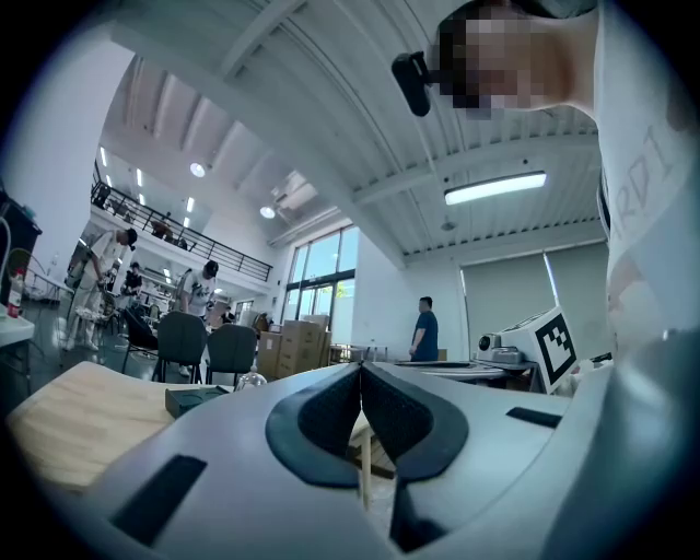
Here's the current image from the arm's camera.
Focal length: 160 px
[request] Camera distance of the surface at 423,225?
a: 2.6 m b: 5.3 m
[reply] a
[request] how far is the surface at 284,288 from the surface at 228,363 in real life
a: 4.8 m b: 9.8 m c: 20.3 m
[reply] a
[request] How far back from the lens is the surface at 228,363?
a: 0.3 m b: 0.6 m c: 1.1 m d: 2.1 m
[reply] c
